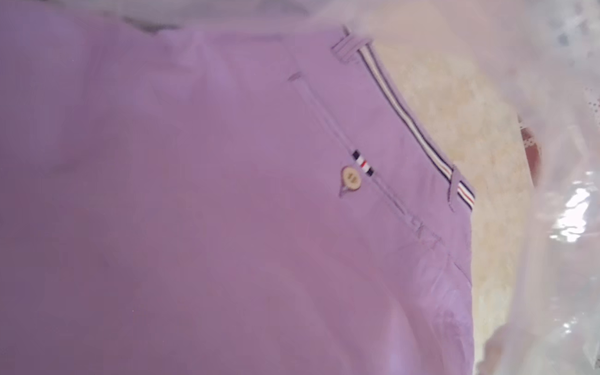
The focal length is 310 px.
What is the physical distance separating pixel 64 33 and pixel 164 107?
0.132 feet

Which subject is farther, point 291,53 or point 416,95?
point 416,95

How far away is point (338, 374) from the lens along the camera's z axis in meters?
0.137

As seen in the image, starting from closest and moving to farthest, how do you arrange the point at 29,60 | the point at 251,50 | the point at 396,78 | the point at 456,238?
the point at 29,60 < the point at 251,50 < the point at 456,238 < the point at 396,78

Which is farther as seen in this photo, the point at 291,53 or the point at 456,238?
the point at 456,238

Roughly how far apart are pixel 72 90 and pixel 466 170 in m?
0.332

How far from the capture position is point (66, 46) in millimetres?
148

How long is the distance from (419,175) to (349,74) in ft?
0.310

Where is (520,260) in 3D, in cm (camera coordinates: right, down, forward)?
(27.8, 8.5, 34.2)

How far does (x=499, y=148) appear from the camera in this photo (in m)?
0.380

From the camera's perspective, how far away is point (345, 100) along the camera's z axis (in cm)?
23.0

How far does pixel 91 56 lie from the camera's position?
152 millimetres

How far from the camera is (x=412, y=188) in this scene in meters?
0.241

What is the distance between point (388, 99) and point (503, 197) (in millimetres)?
228

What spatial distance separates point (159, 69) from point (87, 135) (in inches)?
1.68

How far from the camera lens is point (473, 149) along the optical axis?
1.130 ft

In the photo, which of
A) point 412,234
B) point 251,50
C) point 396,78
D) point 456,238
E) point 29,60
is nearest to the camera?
point 29,60

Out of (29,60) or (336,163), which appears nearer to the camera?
(29,60)

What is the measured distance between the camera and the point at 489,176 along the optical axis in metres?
0.351

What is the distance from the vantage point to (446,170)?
274mm

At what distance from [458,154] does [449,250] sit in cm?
13.2

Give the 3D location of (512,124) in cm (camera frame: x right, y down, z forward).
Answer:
(31.5, -8.9, 41.8)

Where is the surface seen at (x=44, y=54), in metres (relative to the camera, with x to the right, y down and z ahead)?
(-0.094, -0.046, 0.144)
